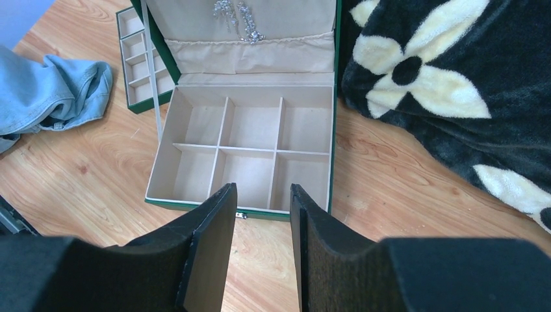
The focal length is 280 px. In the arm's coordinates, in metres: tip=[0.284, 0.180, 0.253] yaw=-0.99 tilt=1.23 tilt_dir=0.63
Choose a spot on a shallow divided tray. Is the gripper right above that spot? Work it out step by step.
Shallow divided tray: at (247, 133)
Spot straight below the gripper: (298, 231)
Gap right in the picture ≈ -0.069 m
Gap up in the picture ≈ 0.140 m
Picture right, in the arm's axes = (cos(yaw), sin(yaw)) = (cos(-0.99), sin(-0.99)) = (0.549, -0.836)
Picture up, in the arm's axes = (-sin(yaw), cos(yaw)) = (0.836, 0.549)
Move = gap right * picture right + gap up * picture up = -0.069 * (0.549, -0.836) + 0.140 * (0.836, 0.549) = (0.079, 0.135) m
Target = tip + move = (0.284, 0.180) + (0.079, 0.135) = (0.363, 0.315) m
Length of the move = sqrt(0.079^2 + 0.135^2) = 0.156 m
Lined up (within 0.02 m)? 0.156 >= 0.02, so no
